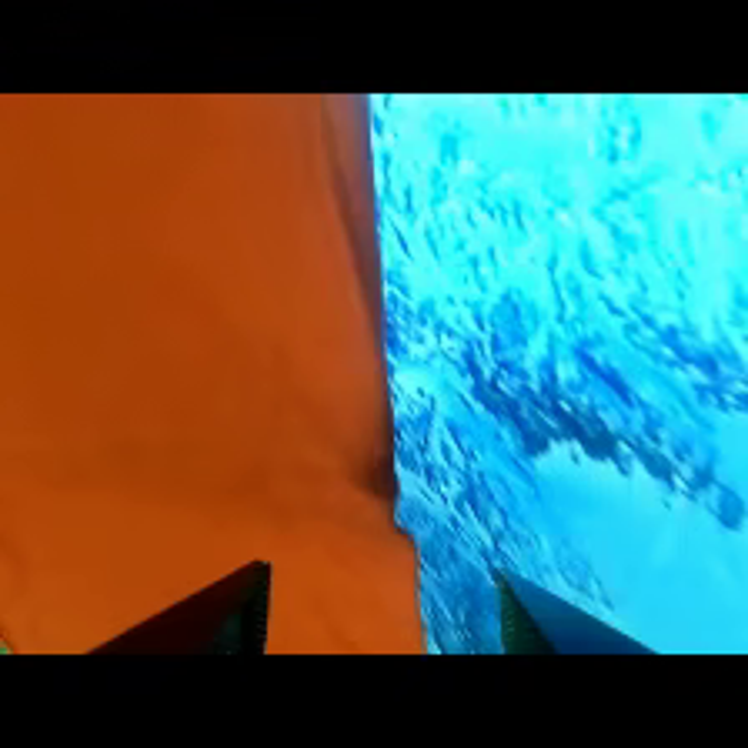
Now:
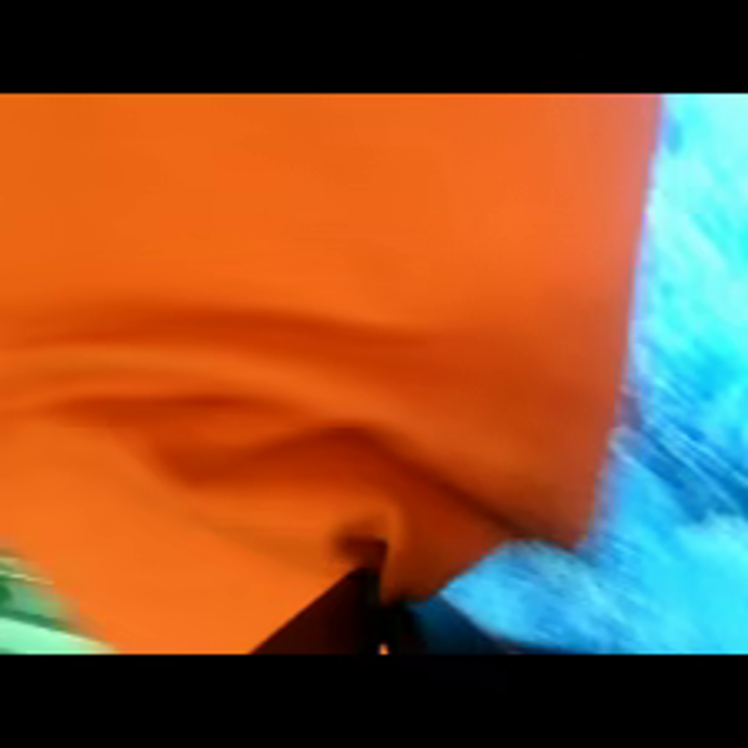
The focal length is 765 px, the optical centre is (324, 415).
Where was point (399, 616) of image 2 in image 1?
on the gripper
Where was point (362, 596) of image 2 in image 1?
on the gripper
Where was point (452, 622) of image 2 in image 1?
on the gripper
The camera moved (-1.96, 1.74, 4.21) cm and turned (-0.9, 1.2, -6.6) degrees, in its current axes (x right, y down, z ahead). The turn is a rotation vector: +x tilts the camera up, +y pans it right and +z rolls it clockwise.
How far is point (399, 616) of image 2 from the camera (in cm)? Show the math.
Same point in image 1: it moves with the camera, so can't triangulate
Depth by eye ~ 13.2 cm
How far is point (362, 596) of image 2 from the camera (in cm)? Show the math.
Same point in image 1: it moves with the camera, so can't triangulate
Depth by eye ~ 14.0 cm
